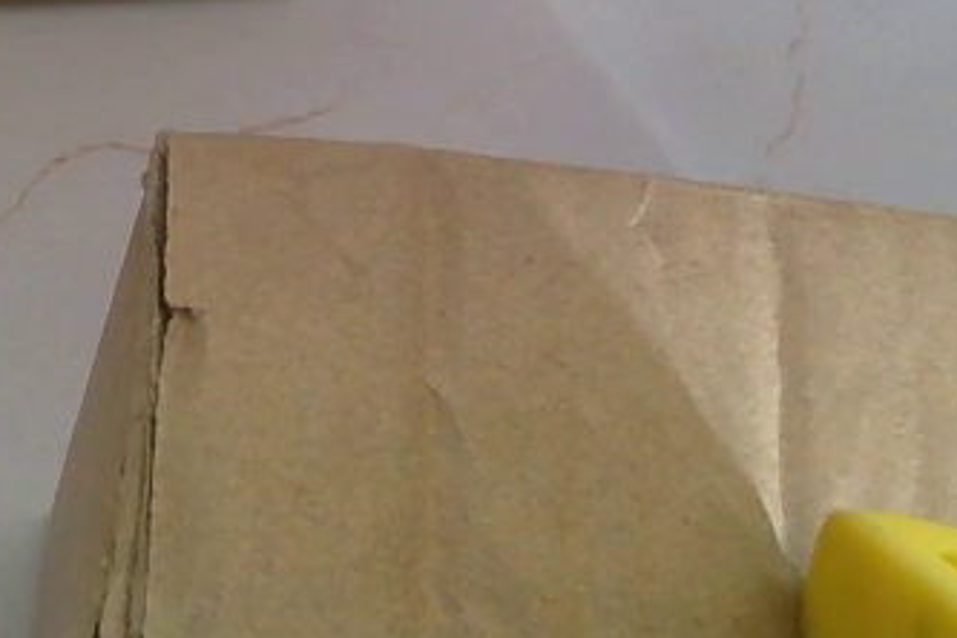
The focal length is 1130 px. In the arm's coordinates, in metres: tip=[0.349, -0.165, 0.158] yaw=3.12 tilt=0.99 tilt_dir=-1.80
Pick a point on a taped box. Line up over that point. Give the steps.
Taped box: at (619, 475)
Spot straight below the gripper: (351, 577)
Offset right in the image ~ 0.020 m
Offset up in the image ~ 0.007 m
Image right, in the arm's axes = (cos(yaw), sin(yaw)) = (cos(3.12), sin(3.12)) = (-1.000, 0.022)
Image up, in the arm's axes = (-sin(yaw), cos(yaw)) = (-0.022, -1.000)
Move = offset right * image right + offset up * image up = 0.020 * (-1.000, 0.022) + 0.007 * (-0.022, -1.000) = (-0.020, -0.007) m
Target = tip + move = (0.349, -0.165) + (-0.020, -0.007) = (0.329, -0.172) m
Length of the move = sqrt((-0.020)**2 + (-0.007)**2) = 0.021 m
Lined up before moving (within 0.02 m)? 0.021 >= 0.02, so no
